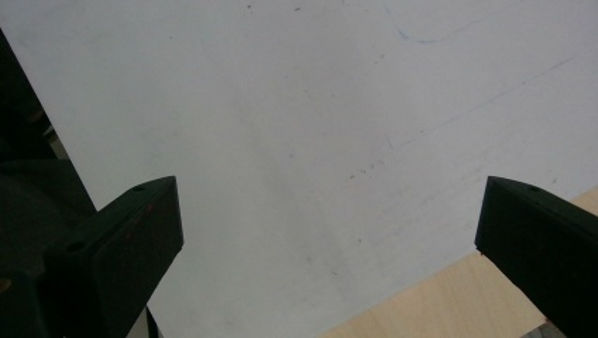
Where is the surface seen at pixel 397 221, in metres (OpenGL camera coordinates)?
(0.089, -0.048, -0.278)

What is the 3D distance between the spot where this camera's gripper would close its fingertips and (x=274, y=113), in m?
0.164

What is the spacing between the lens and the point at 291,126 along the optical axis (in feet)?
0.874

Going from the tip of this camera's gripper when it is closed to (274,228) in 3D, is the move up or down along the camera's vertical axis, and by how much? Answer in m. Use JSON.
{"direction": "down", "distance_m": 0.046}

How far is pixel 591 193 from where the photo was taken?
0.977 feet

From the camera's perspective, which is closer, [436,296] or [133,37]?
[133,37]

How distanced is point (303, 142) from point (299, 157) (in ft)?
0.042

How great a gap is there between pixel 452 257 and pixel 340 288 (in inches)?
4.29

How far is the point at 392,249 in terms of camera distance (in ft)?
0.913

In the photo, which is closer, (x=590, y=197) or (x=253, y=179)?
(x=253, y=179)

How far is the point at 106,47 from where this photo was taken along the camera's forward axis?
0.249 meters

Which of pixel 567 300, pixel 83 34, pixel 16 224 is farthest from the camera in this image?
pixel 16 224

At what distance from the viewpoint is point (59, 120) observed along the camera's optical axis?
0.247m

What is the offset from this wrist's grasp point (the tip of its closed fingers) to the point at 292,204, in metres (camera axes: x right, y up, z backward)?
(-0.014, -0.025, -0.156)

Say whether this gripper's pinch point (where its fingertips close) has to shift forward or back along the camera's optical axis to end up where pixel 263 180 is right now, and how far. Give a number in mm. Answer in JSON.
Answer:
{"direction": "forward", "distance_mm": 152}

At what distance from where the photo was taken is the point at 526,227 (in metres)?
0.075

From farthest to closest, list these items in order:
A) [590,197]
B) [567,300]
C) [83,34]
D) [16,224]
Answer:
[16,224], [590,197], [83,34], [567,300]

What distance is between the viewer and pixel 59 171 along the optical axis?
371 mm

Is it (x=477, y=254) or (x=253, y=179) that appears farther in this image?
(x=477, y=254)

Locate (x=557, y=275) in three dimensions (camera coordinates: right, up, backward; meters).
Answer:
(0.057, -0.024, -0.067)

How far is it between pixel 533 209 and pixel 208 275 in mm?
246

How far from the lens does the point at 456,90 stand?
11.09 inches

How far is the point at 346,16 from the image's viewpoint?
0.884 ft

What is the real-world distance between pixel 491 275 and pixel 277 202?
231 mm

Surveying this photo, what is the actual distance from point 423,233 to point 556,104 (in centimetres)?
18.0

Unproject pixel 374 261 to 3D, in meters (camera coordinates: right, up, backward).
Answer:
(0.068, -0.084, -0.277)

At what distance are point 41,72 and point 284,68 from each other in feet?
0.641
